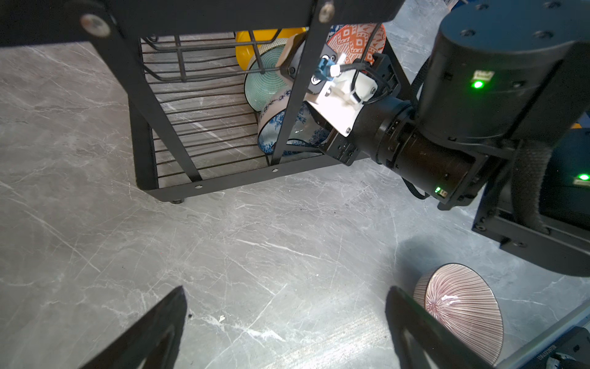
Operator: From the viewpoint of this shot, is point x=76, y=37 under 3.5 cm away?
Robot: Nope.
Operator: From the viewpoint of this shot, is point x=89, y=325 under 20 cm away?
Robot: Nope.
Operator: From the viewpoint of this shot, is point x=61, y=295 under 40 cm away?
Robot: Yep.
